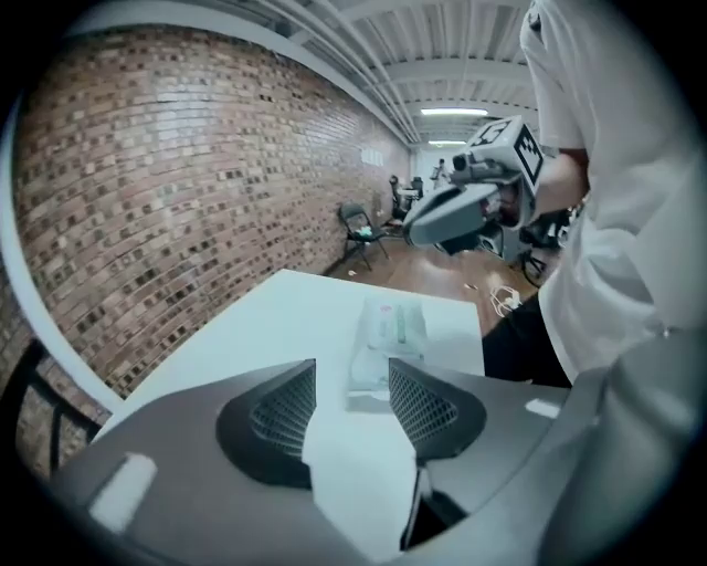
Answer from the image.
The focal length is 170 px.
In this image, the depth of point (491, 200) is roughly 12 cm.
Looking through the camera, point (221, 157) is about 70 cm away.
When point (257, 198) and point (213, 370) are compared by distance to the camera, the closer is point (213, 370).
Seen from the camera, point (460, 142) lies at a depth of 357 cm.
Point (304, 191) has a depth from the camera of 140 cm.
